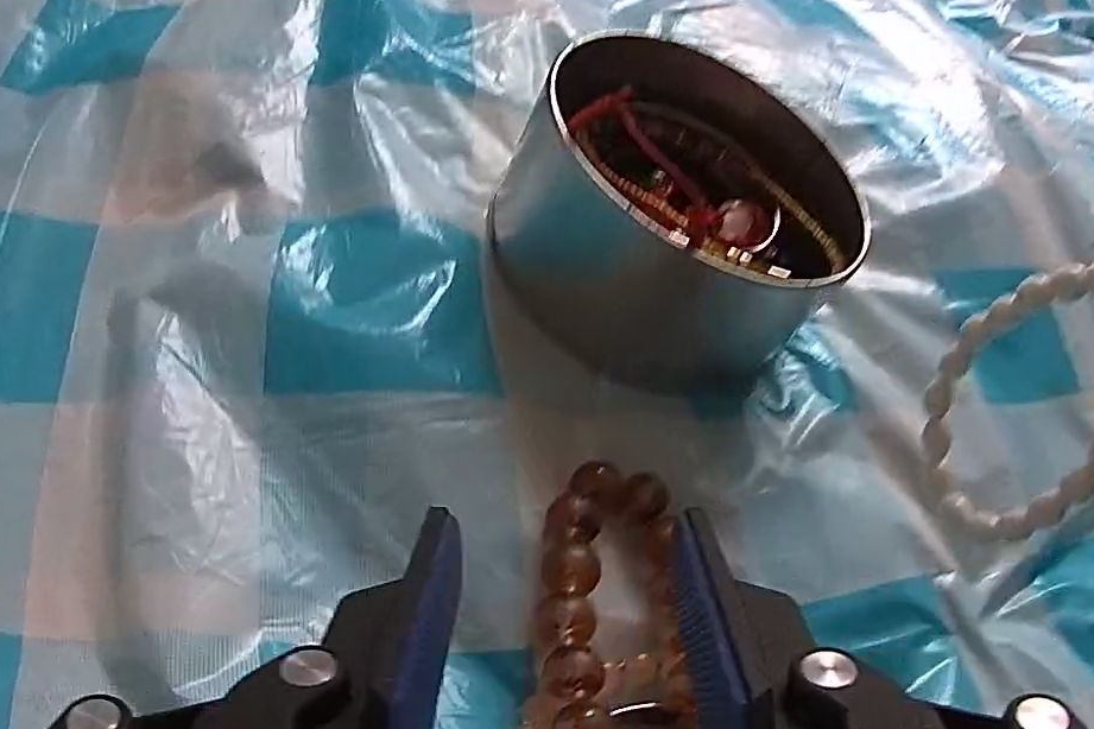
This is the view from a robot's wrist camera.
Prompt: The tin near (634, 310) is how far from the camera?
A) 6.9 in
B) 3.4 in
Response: A

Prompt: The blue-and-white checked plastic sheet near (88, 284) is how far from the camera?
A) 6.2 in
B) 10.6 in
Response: A

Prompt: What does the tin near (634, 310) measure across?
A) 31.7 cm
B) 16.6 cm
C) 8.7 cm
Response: C

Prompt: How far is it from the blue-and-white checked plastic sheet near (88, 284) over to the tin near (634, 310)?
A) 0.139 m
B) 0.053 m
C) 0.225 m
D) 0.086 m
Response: A

